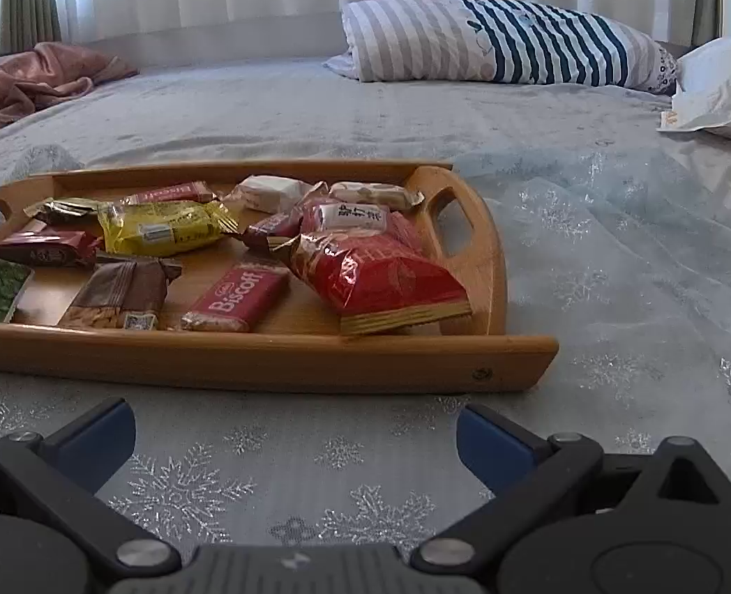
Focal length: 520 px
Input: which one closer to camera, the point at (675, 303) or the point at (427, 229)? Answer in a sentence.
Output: Weighing the point at (675, 303) against the point at (427, 229) for camera distance, the nearer is the point at (675, 303).
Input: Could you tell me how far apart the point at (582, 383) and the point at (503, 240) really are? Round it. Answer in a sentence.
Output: The segment joining the point at (582, 383) and the point at (503, 240) has a length of 0.14 meters.
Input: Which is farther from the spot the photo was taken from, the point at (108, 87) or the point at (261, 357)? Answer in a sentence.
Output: Checking the point at (108, 87) against the point at (261, 357), the farther from the camera turns out to be the point at (108, 87).
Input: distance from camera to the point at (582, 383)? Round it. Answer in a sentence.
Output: The image puts the point at (582, 383) at a depth of 0.21 meters.
